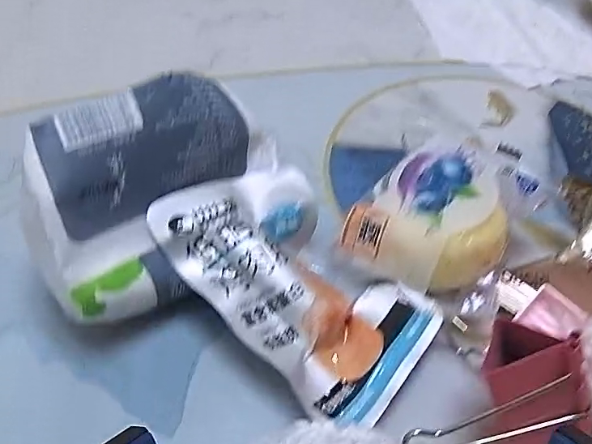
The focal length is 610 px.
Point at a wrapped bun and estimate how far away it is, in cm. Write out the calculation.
Location: (425, 226)
Edges: (383, 276), (491, 175)
Size in the image = √((491 - 383)² + (276 - 175)²) = 148 px
True size ≈ 6.2 cm
Depth = focal length × true size / size in the image = 610 × 6.2 / 148 = 25.6 cm
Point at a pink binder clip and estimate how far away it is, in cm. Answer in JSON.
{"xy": [530, 388], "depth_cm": 19.3}
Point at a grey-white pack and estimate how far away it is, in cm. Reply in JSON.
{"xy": [134, 202], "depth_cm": 21.6}
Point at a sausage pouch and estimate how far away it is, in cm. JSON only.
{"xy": [279, 299], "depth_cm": 22.4}
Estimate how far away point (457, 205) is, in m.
0.239
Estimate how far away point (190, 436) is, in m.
0.204
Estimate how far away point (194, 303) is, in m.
0.241
